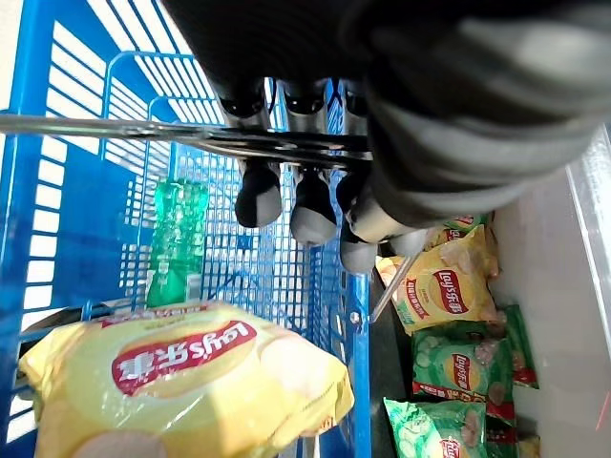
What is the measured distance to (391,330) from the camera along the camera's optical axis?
24.47 inches

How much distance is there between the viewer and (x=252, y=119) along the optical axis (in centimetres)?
11.1

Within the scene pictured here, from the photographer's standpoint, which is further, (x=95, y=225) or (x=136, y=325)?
(x=95, y=225)

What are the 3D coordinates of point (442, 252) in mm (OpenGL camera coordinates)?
(254, -12, -582)

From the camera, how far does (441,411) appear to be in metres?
0.51

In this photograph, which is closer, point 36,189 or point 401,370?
point 36,189

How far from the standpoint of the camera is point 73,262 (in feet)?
0.88

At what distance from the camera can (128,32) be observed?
0.29m

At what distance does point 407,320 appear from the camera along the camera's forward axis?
0.62 m

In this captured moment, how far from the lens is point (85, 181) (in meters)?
0.28

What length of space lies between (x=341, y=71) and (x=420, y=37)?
0.03 m

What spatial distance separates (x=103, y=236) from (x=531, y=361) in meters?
0.63

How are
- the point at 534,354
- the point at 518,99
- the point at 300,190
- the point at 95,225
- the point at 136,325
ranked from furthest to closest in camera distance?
the point at 534,354 > the point at 95,225 > the point at 136,325 > the point at 300,190 > the point at 518,99

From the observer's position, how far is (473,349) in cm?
53.2

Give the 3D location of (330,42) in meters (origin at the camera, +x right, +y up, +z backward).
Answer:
(0.004, 0.043, -0.063)

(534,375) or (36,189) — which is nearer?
(36,189)

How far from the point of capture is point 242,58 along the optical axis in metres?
0.07

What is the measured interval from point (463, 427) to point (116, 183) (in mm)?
603

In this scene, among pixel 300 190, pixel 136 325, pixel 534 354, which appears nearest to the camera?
pixel 300 190

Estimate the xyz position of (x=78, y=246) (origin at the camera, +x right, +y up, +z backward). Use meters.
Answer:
(-0.215, -0.001, -0.276)

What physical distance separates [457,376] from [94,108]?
63.6 cm

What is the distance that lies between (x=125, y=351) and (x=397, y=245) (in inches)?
6.67

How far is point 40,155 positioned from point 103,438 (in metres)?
0.22
